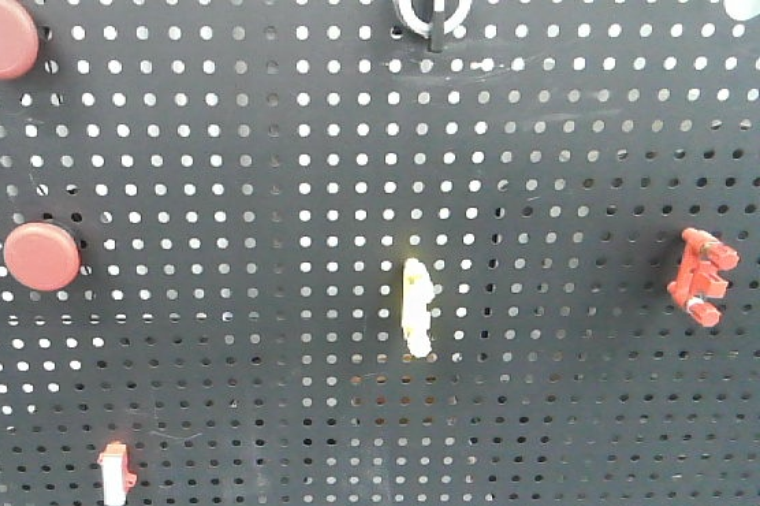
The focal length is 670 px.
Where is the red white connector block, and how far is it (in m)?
(118, 477), 0.437 m
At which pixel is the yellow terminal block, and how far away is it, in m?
(416, 317), 0.367 m
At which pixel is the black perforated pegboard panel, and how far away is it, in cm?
(200, 313), 40.4 cm
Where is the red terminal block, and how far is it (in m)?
(700, 279), 0.372 m
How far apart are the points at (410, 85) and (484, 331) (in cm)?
15.4
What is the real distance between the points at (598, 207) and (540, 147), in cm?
5.1
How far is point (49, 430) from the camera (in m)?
0.440
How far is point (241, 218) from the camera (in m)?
0.379
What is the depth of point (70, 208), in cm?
37.3
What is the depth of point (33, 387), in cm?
42.5
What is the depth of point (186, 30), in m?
0.338
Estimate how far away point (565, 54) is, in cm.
34.7
